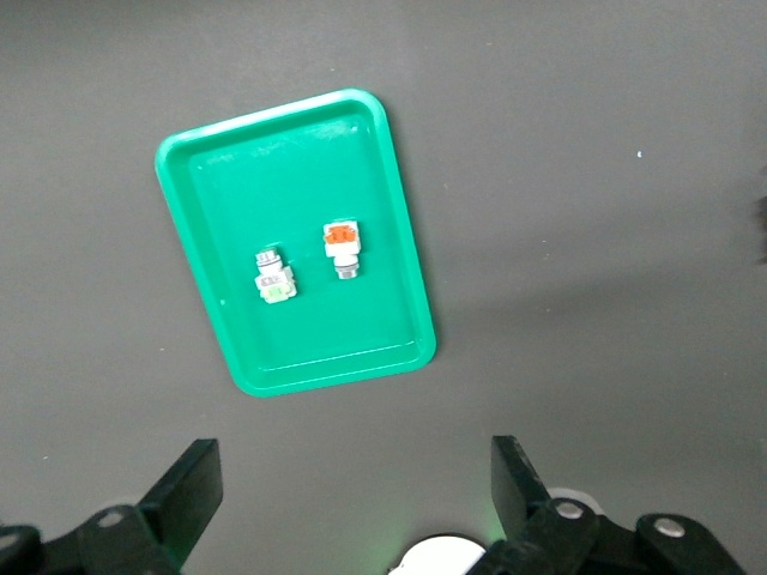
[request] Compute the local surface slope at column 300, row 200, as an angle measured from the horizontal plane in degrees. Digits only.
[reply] 0
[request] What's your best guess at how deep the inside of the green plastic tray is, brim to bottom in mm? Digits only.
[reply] 29
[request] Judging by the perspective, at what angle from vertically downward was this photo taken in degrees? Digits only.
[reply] 18
